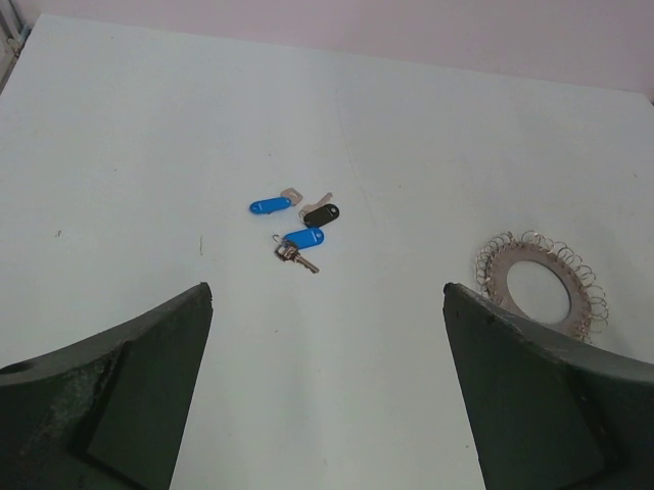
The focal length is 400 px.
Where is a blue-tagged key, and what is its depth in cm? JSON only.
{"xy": [310, 237], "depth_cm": 45.1}
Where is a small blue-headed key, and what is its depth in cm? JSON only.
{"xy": [289, 198], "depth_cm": 47.1}
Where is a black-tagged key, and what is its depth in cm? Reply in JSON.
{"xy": [325, 213], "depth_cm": 47.4}
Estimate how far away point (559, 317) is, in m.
0.468
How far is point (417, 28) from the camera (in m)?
0.636
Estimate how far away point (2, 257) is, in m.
0.370
